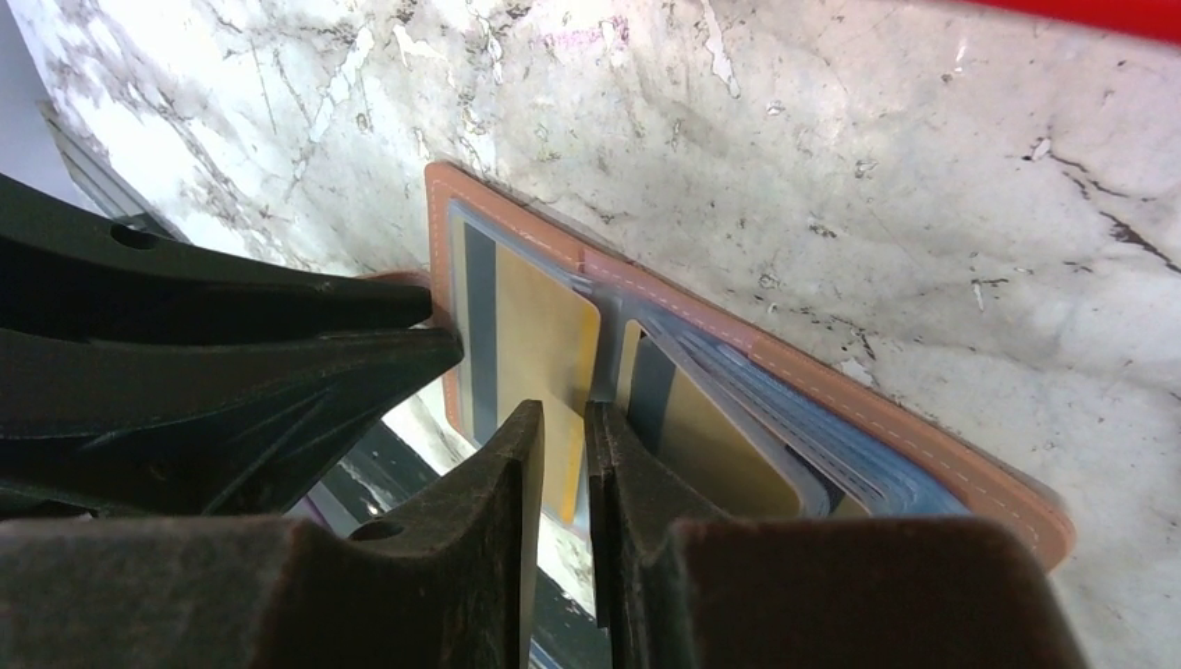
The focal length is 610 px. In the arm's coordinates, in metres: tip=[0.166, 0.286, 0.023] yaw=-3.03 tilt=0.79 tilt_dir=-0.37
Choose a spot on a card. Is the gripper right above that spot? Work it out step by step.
Card: pixel (543, 342)
Going straight down, the gripper lands at: (587, 399)
Gap right in the image ≈ -0.015 m
Gap up in the image ≈ 0.012 m
Image right, in the arm's axes = (cos(yaw), sin(yaw)) = (cos(-3.03), sin(-3.03)) = (-0.994, -0.111)
Image up, in the arm's axes = (-sin(yaw), cos(yaw)) = (0.111, -0.994)
Move = gap right · image right + gap up · image up = -0.015 · (-0.994, -0.111) + 0.012 · (0.111, -0.994) = (0.016, -0.010) m
Target = tip + move = (0.166, 0.286) + (0.016, -0.010) = (0.182, 0.276) m
Distance to move = √(0.016² + (-0.010)²) = 0.019 m
Lined up (within 0.02 m)? 0.019 < 0.02, so yes
